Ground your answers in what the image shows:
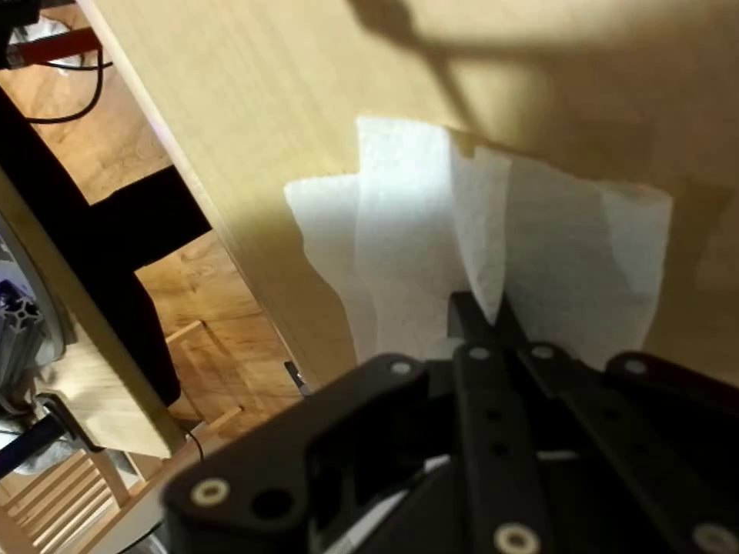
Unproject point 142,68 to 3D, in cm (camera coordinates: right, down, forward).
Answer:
(-8.8, -8.1, 22.3)

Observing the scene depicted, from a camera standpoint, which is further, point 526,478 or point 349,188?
point 349,188

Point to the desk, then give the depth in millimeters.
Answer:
[255, 115], 196 millimeters

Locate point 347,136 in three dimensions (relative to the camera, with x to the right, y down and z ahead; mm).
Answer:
(-7, -43, 174)

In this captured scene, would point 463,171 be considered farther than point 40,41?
No

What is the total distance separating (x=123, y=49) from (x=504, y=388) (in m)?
0.20

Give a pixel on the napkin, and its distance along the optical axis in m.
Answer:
(409,238), 0.177 m

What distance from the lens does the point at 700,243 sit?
0.13 meters

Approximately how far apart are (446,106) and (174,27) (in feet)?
0.36

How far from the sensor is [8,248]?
47.3 cm

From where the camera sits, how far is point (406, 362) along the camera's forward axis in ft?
0.41

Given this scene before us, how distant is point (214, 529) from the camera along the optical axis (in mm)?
81

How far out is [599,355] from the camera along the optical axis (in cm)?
16.0

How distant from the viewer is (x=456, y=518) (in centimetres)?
7.9

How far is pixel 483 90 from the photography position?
0.14 m

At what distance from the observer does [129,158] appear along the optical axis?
5.707ft

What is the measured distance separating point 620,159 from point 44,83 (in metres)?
2.14

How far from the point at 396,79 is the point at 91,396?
0.56 metres

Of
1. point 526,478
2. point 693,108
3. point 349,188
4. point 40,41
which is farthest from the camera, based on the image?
point 40,41
